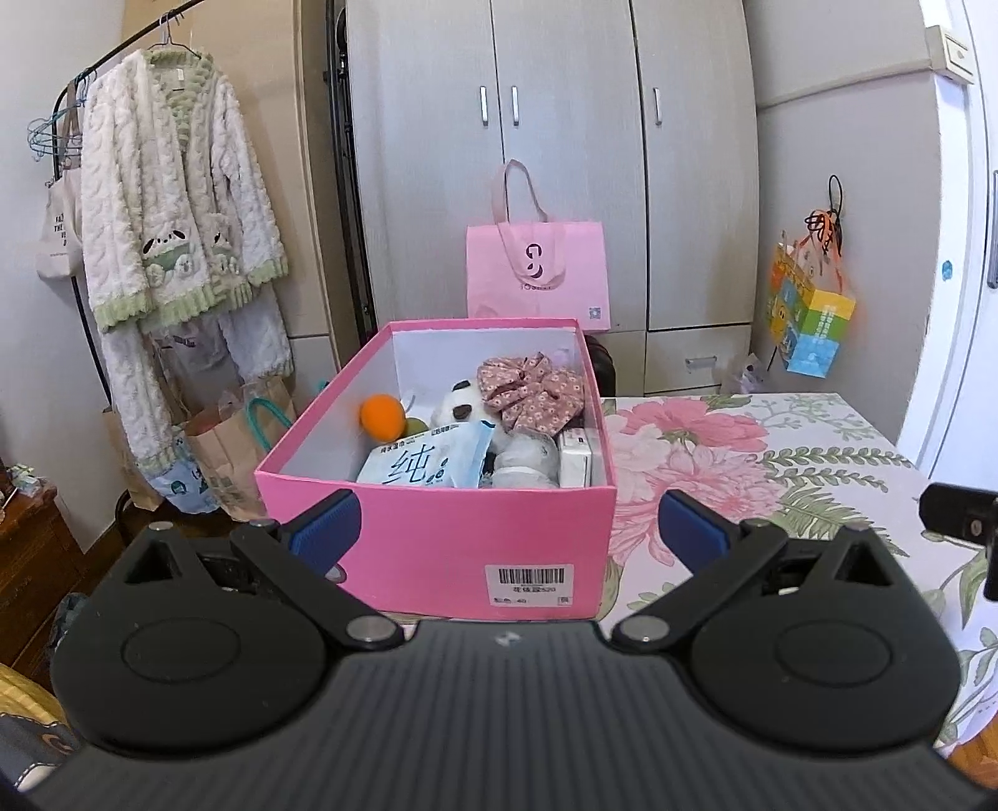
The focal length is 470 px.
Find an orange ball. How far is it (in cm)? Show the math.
Location: (382, 415)
Edge pixels: (382, 393), (382, 442)
Apparent size = 442 - 393 = 49 px
Actual size ≈ 4.4 cm
Distance from the camera = focal length * actual size / apparent size = 470 * 4.4 / 49 = 42.2 cm
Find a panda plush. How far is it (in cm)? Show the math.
Location: (462, 403)
Edge pixels: (442, 400), (502, 425)
Apparent size = sqrt((502 - 442)^2 + (425 - 400)^2) = 65 px
Actual size ≈ 5.8 cm
Distance from the camera = focal length * actual size / apparent size = 470 * 5.8 / 65 = 41.9 cm
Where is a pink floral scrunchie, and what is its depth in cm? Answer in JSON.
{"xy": [535, 395], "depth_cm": 39.9}
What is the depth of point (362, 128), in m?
0.951
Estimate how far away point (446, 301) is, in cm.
113.7
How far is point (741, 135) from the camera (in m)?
0.991
